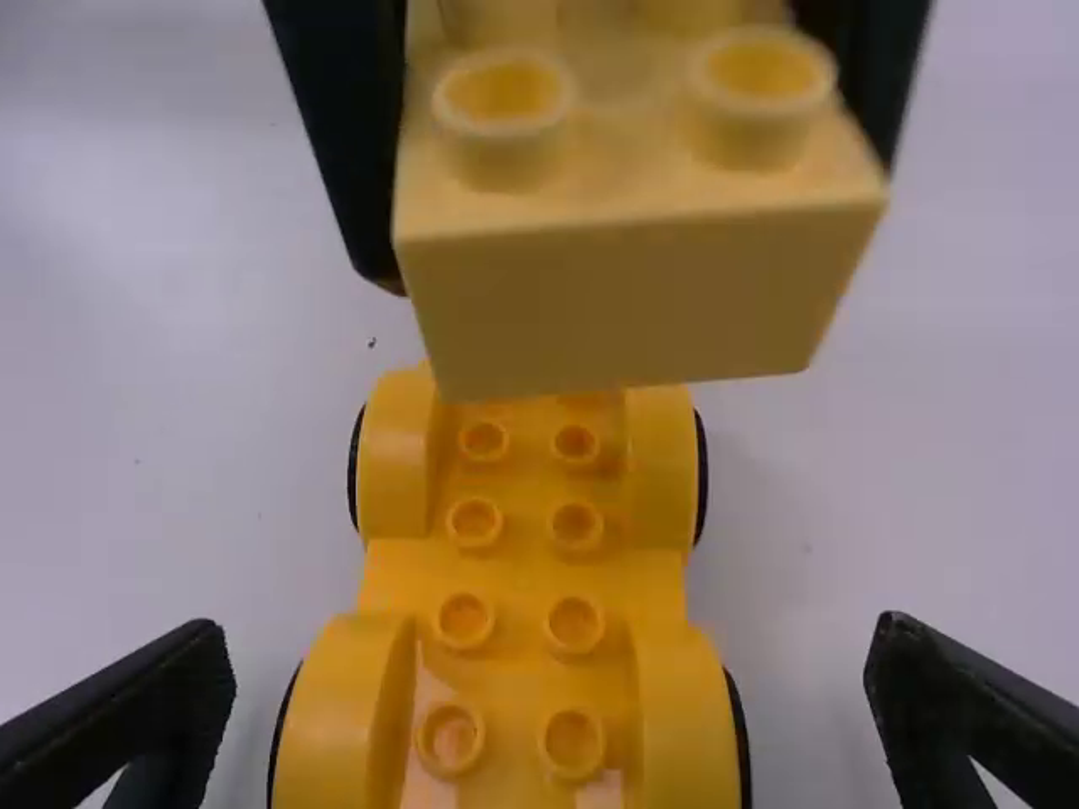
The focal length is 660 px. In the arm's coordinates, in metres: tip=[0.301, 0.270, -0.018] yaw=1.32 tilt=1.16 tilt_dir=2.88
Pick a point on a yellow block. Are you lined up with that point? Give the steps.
Yellow block: at (634, 203)
Spot straight below the gripper: (546, 654)
Gap right in the picture ≈ 0.005 m
Gap up in the picture ≈ 0.004 m
Picture right, in the arm's axes = (cos(yaw), sin(yaw)) = (cos(1.32), sin(1.32)) = (0.248, 0.969)
Picture up, in the arm's axes = (-sin(yaw), cos(yaw)) = (-0.969, 0.248)
Move = gap right × picture right + gap up × picture up = 0.005 × (0.248, 0.969) + 0.004 × (-0.969, 0.248) = (-0.003, 0.006) m
Target = tip + move = (0.301, 0.270) + (-0.003, 0.006) = (0.298, 0.276) m
Distance to move = √((-0.003)² + 0.006²) = 0.007 m
Lined up (within 0.02 m)? 0.007 < 0.02, so yes
